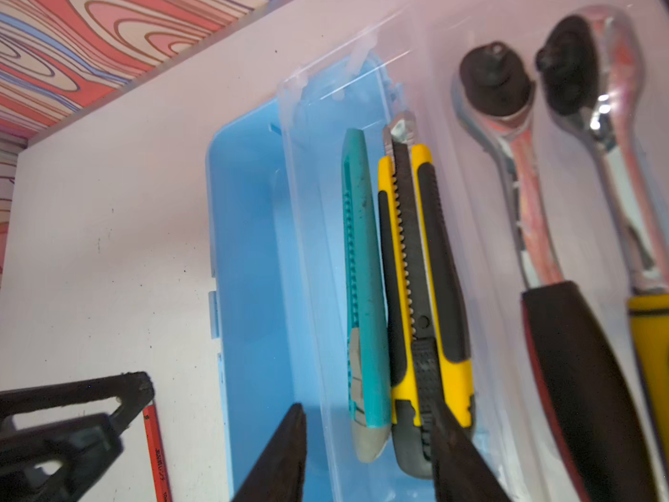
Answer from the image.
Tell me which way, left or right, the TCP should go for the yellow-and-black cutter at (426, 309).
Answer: The answer is right.
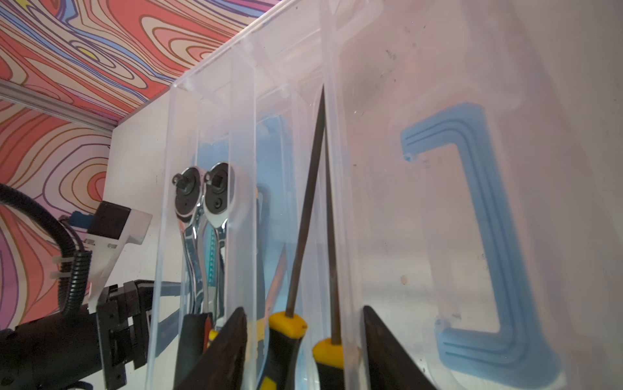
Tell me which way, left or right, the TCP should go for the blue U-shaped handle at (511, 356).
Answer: The answer is right.
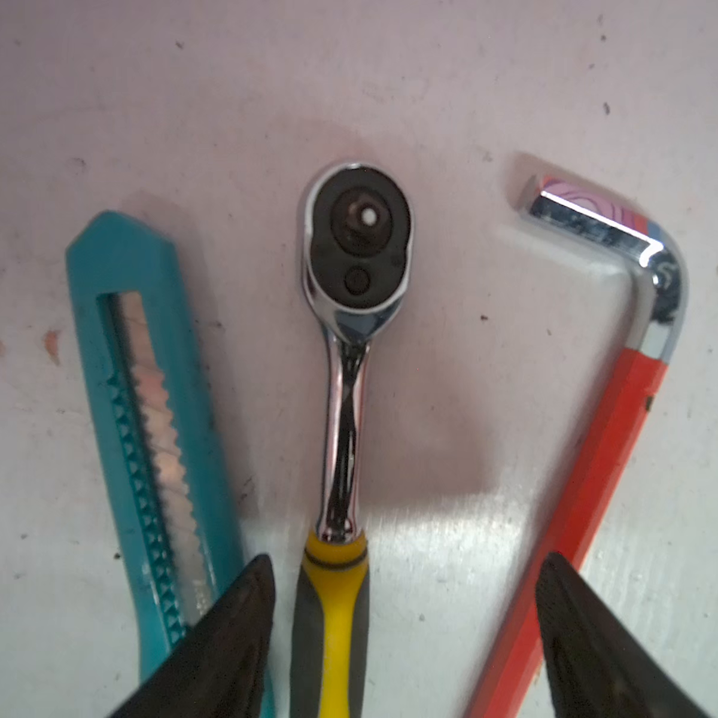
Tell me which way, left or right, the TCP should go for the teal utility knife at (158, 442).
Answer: The answer is left.
